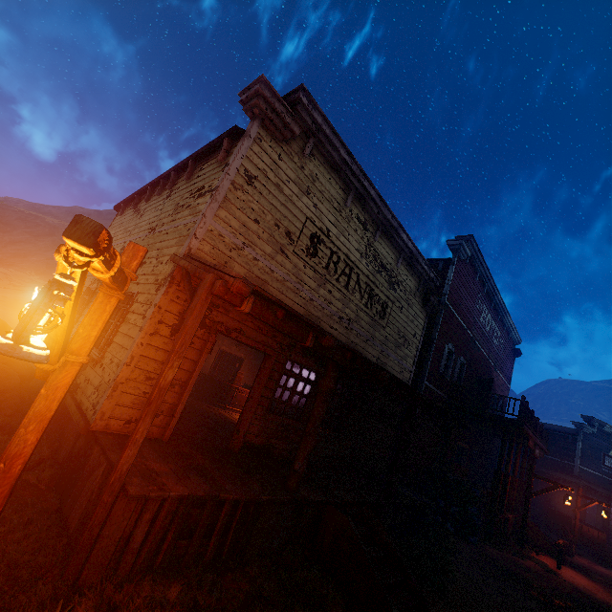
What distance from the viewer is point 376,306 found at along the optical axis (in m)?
10.2

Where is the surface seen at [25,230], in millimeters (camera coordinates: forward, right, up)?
(31766, -29135, 7793)

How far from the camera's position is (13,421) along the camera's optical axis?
627 centimetres

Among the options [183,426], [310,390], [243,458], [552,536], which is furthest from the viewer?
[552,536]

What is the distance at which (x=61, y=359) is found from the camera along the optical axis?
2.55 m

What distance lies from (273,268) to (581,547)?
27.4 metres

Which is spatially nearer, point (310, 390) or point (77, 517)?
point (77, 517)

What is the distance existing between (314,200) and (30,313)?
719 centimetres

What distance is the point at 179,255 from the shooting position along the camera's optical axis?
224 inches

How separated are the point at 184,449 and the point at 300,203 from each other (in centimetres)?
589

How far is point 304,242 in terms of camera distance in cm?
772

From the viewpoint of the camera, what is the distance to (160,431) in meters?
5.54

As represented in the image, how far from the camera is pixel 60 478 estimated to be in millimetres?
4660

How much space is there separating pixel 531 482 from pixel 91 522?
16564mm

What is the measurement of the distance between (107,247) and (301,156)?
267 inches

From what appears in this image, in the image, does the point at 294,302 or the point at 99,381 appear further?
the point at 294,302

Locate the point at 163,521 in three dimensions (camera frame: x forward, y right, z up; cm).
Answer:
(376, -174, -265)

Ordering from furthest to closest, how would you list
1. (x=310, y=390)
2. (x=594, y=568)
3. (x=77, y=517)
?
1. (x=594, y=568)
2. (x=310, y=390)
3. (x=77, y=517)

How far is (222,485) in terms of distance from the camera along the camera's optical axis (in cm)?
458

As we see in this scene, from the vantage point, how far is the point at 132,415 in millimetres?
5191

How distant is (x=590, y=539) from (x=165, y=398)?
24380 mm

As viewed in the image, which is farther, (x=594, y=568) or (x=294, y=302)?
(x=594, y=568)

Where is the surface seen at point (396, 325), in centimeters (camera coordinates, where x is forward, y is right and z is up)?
(1120, 331, -72)
